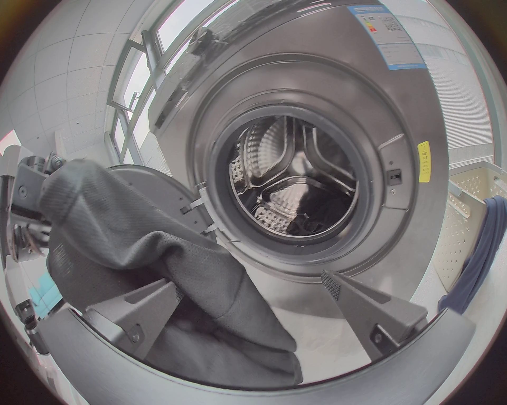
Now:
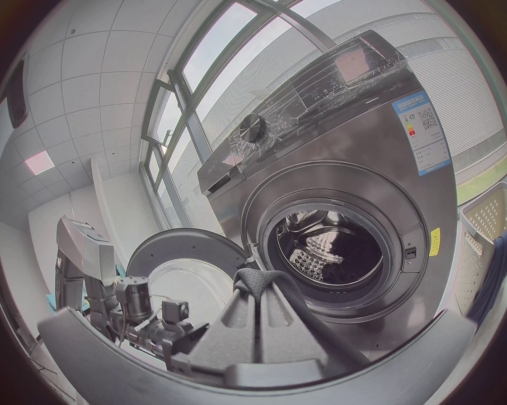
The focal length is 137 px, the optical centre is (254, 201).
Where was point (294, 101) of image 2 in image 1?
[243, 10]
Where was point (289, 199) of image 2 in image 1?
[238, 110]
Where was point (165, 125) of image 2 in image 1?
[132, 88]
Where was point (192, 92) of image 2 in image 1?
[163, 51]
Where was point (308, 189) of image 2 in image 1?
[257, 93]
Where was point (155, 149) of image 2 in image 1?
[121, 116]
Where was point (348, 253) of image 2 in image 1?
[315, 210]
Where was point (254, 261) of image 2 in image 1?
[203, 206]
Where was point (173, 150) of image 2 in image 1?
[139, 115]
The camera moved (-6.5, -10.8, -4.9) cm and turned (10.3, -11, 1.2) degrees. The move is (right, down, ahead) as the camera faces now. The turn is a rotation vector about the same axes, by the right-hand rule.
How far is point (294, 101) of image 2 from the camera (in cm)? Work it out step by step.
Same point in image 1: (243, 10)
Lens distortion: too large to triangulate
Estimated depth ≈ 19.2 cm
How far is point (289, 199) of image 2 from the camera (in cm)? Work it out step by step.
Same point in image 1: (238, 110)
Lens distortion: too large to triangulate
Estimated depth ≈ 27.9 cm
